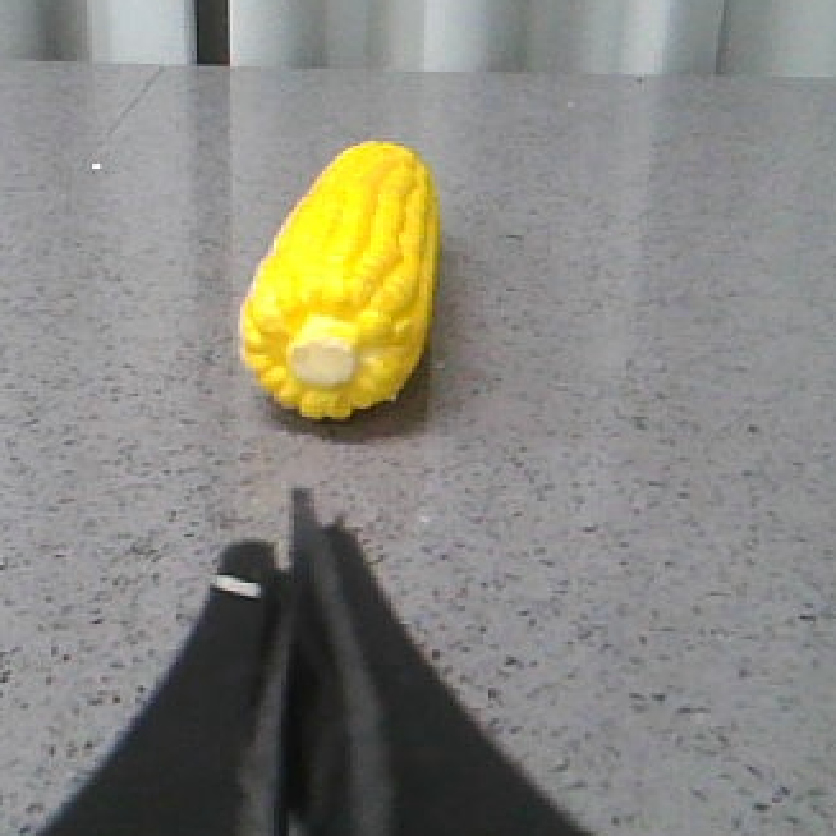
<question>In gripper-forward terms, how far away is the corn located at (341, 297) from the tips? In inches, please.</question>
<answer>8.0 in</answer>
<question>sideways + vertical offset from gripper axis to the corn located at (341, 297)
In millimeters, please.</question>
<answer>right 13 mm; down 45 mm</answer>
